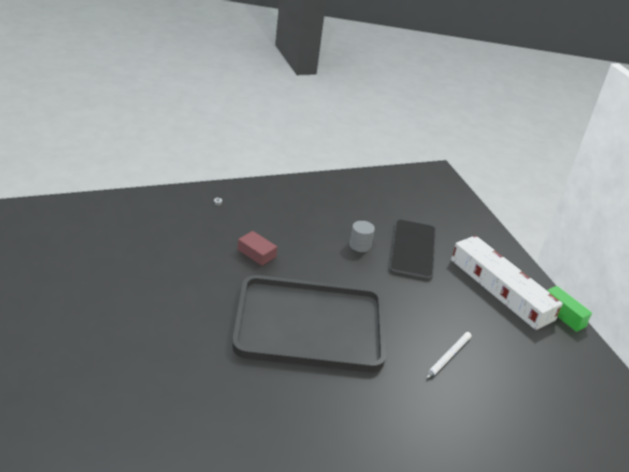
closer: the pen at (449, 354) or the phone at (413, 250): The pen.
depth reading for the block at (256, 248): 1.25m.
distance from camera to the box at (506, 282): 1.24m.
